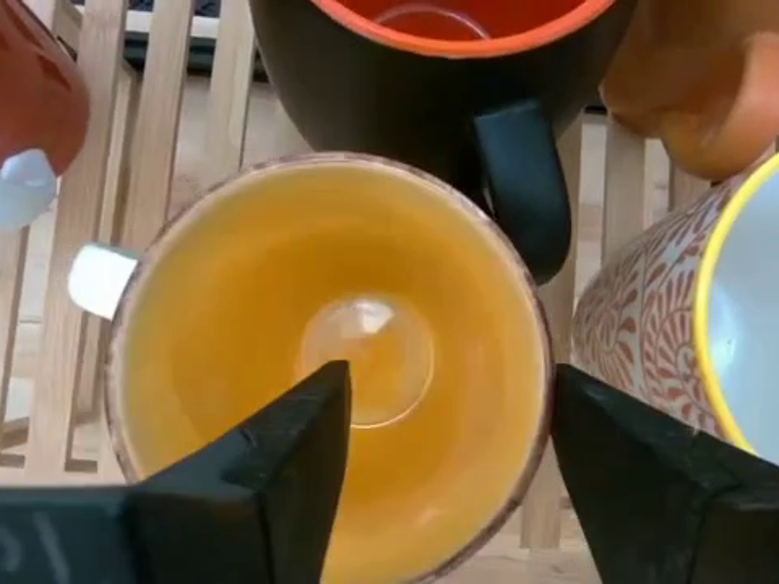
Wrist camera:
(1) How much left-right adjustment before the fingers are lined up with the brown-orange mug located at <718, 59> in millimetres?
Solution: Approximately 77 mm right.
(2) By how much should the gripper move forward to bring its tips level with the brown-orange mug located at <718, 59> in millimetres?
Solution: 62 mm.
(3) How far forward along the approach axis does the handle located at <513, 128> sit relative to the gripper's fingertips in millimetres?
Solution: 22 mm along the approach axis.
